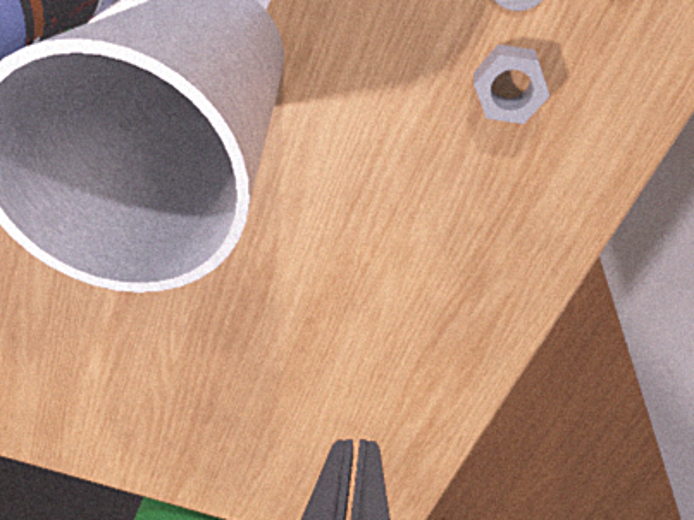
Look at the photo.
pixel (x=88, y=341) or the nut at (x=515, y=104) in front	The nut at (x=515, y=104)
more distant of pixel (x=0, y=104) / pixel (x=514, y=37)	Pixel (x=514, y=37)
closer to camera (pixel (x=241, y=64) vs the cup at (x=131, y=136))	Pixel (x=241, y=64)
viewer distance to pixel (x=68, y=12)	253 mm
